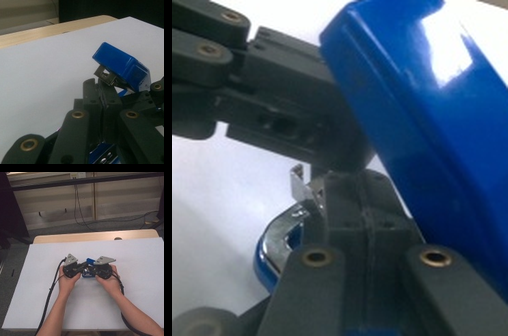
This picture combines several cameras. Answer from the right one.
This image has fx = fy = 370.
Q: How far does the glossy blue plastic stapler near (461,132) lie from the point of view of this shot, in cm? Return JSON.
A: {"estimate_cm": 7.6}
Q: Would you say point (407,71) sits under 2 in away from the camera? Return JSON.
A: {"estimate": false}
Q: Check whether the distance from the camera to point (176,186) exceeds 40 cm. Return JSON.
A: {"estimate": false}
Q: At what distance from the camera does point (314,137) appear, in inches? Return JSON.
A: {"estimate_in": 3.1}
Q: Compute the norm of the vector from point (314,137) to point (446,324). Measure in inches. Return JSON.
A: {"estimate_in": 1.7}
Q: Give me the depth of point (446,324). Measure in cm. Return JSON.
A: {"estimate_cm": 6.1}
